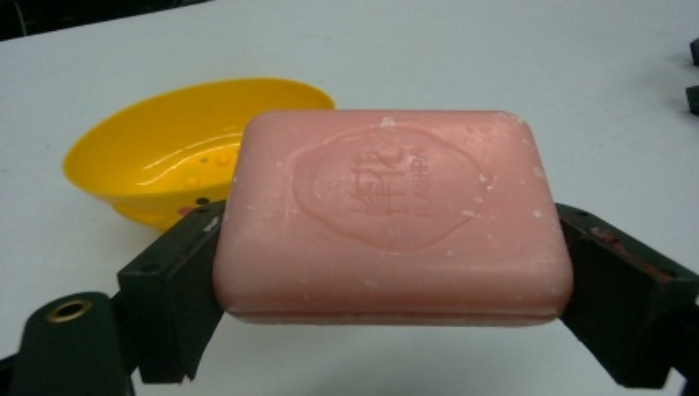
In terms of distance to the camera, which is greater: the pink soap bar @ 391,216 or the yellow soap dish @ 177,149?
The yellow soap dish.

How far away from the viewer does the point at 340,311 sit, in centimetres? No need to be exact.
7 cm.

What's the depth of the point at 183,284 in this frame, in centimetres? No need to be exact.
7 cm.

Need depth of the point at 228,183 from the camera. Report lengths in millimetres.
153 mm.

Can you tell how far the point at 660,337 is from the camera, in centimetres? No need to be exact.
6 cm.

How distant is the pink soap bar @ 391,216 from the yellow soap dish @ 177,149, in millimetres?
167 mm.

